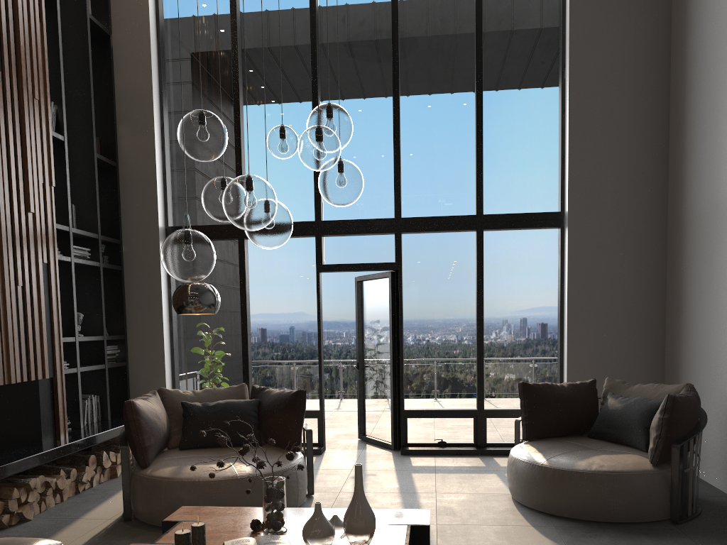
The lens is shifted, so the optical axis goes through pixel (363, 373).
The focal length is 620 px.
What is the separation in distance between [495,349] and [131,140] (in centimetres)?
450

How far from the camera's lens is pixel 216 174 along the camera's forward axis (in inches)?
270

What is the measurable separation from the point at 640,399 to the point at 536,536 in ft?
5.09

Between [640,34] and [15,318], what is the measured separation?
6202 mm

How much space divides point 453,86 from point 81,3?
379 cm

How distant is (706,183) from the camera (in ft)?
17.3

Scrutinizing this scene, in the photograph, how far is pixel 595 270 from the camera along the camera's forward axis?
624 cm

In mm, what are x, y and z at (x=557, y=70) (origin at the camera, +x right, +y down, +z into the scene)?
(1994, -3113, 6381)

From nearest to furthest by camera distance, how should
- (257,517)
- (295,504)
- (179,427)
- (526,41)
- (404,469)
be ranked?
1. (257,517)
2. (295,504)
3. (179,427)
4. (404,469)
5. (526,41)

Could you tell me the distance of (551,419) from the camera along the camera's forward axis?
5.22m

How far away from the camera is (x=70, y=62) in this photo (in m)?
6.16

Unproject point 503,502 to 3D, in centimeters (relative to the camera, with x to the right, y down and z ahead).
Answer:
(109, 100, 484)

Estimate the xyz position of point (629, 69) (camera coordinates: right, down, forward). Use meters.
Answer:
(2.59, -2.96, 6.06)

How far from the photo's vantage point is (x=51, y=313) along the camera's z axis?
206 inches

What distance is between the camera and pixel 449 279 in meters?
6.67

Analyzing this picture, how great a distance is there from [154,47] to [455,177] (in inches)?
138

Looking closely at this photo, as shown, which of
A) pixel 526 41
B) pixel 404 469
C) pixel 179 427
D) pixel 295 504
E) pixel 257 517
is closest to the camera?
pixel 257 517

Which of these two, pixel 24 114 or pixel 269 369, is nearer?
pixel 24 114

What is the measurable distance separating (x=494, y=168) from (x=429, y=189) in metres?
0.71

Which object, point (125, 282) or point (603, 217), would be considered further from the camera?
point (125, 282)

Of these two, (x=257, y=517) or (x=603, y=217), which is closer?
(x=257, y=517)

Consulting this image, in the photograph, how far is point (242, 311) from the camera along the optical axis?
6.84 m

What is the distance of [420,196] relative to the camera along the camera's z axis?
21.8 feet
